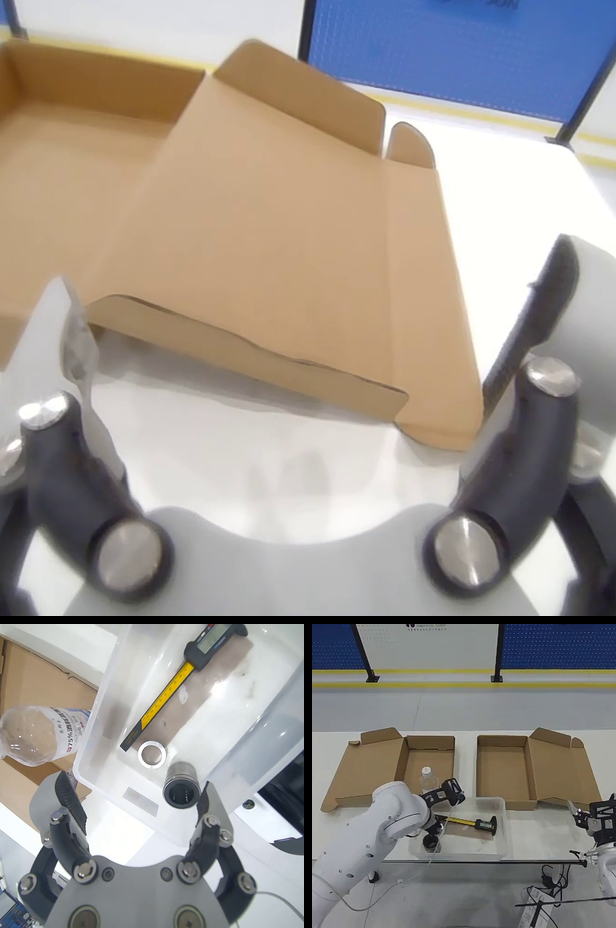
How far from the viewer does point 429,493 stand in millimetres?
277

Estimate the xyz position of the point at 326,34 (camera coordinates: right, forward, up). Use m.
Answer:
(0.085, 2.015, 1.326)

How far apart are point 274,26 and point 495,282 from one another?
6.911 ft

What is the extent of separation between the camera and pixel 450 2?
187.8 centimetres

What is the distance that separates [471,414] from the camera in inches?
12.23

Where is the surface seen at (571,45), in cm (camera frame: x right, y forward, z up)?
(130.7, 201.1, 129.1)

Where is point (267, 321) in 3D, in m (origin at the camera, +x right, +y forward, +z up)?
(-0.028, 0.295, -0.009)

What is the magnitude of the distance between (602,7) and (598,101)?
20.16 inches

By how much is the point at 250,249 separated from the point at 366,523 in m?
0.189

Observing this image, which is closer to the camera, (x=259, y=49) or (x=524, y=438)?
(x=524, y=438)

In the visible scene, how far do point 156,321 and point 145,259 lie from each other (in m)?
0.068

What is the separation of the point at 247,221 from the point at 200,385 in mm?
124

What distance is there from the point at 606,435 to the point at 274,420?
22.5 cm

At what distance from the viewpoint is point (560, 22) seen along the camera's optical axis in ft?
6.338

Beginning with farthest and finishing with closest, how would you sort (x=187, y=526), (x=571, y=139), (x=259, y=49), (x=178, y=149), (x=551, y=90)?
1. (x=571, y=139)
2. (x=551, y=90)
3. (x=259, y=49)
4. (x=178, y=149)
5. (x=187, y=526)

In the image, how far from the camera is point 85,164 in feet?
1.351

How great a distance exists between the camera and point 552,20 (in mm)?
1921

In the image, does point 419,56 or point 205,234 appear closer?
point 205,234

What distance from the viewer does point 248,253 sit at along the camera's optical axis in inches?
12.51

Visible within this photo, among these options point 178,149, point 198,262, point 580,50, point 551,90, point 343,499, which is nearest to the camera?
point 343,499

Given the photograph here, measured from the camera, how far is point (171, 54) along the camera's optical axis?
2143 millimetres

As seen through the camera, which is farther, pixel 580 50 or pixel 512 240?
pixel 580 50

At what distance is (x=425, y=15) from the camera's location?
1930 millimetres
